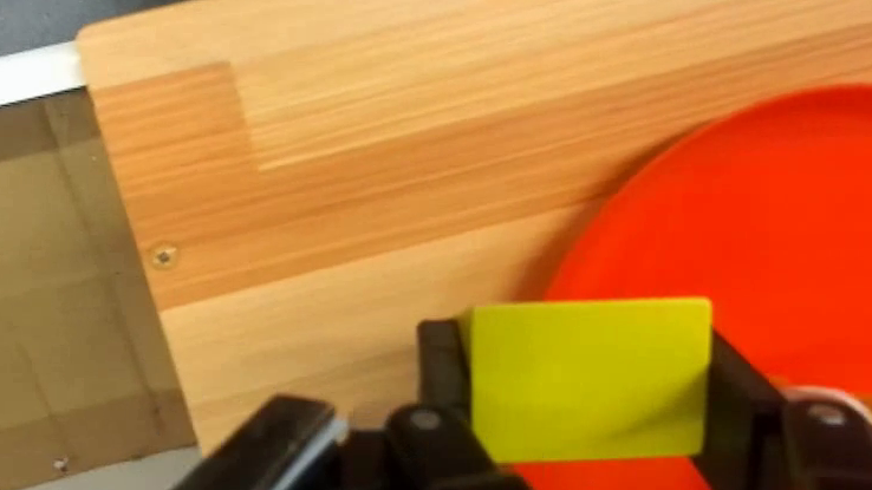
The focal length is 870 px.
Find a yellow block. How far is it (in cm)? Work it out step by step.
Position in the image: (589, 373)
Endpoints: (586, 302), (592, 461)
Size in the image = √((592 - 586)² + (461 - 302)²) = 159 px
True size ≈ 2.8 cm
Depth = focal length × true size / size in the image = 870 × 2.8 / 159 = 15.3 cm
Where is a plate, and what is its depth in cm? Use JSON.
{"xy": [854, 219], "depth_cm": 26.2}
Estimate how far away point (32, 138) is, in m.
0.302
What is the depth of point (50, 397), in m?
0.335
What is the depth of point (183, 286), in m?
0.243
